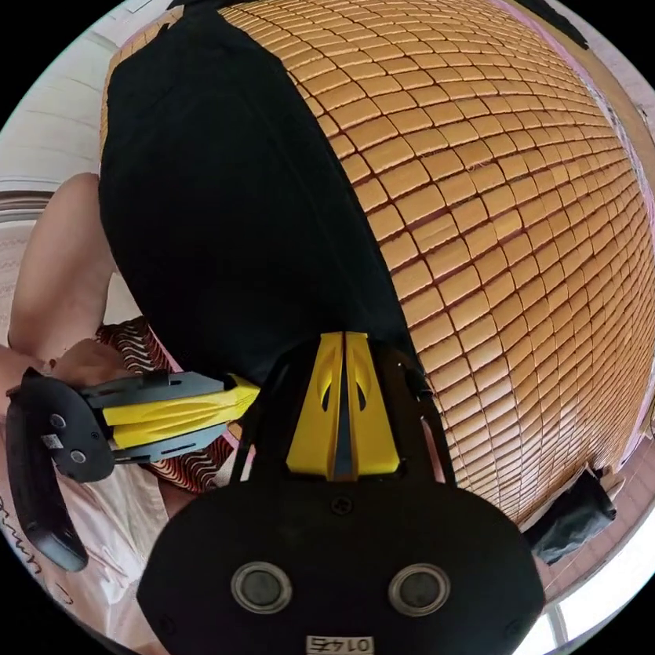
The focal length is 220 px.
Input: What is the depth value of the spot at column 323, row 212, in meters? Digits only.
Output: 0.153
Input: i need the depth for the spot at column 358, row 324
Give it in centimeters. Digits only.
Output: 17.4
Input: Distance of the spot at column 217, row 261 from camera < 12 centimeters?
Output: No
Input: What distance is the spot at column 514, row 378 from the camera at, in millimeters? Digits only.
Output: 177
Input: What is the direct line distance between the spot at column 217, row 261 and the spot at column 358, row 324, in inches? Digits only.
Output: 5.0
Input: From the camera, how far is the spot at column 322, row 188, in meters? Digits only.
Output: 0.147
